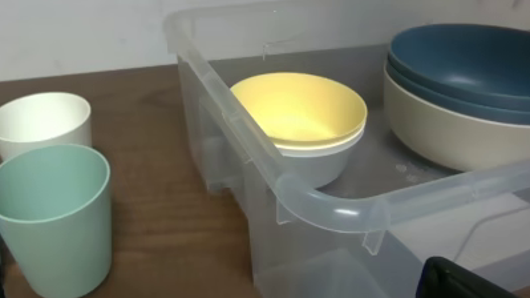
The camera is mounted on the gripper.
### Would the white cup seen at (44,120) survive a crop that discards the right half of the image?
yes

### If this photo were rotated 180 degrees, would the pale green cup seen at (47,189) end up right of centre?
yes

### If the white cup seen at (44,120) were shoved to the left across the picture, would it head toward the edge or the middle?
the edge

